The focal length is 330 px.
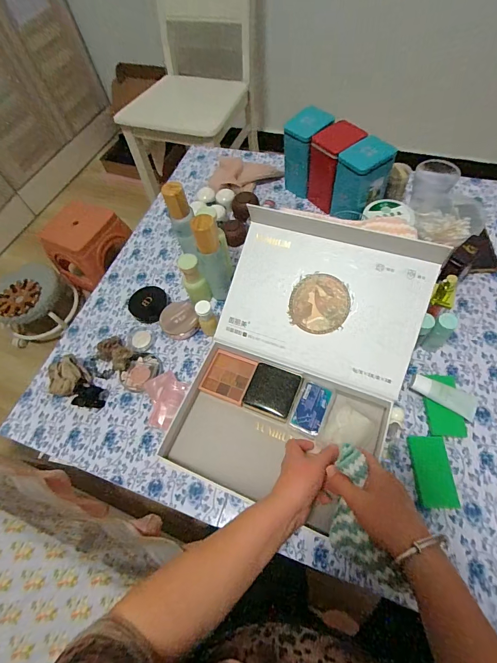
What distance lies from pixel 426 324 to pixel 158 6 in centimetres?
158.9

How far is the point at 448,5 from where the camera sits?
1525 mm

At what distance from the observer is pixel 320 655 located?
300mm

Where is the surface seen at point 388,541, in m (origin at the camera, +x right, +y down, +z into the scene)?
(0.132, 0.198, 0.313)

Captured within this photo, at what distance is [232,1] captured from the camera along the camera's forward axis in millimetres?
1181

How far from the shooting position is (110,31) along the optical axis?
168.2cm

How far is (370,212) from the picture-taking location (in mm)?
632

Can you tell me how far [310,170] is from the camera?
66.5cm

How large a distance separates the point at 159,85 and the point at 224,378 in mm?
1393

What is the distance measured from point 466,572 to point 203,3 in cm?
175.2

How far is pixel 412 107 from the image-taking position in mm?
1797

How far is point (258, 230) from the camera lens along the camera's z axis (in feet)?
1.711

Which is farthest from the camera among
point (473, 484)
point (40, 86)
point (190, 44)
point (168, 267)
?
point (40, 86)

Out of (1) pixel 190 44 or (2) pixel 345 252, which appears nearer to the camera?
(2) pixel 345 252

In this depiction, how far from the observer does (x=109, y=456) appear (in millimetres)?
503

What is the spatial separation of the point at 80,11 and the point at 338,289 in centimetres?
204.4

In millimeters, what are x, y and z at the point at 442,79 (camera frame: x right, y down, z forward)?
(992, -1293, 1698)

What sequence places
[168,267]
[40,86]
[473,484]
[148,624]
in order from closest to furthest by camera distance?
[148,624] → [473,484] → [168,267] → [40,86]

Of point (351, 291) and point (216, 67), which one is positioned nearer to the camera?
point (351, 291)

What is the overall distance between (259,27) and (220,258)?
1256mm

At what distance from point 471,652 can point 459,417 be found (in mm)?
279

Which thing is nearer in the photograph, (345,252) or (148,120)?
(345,252)

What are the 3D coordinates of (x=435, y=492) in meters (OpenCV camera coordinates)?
(0.247, 0.212, 0.438)
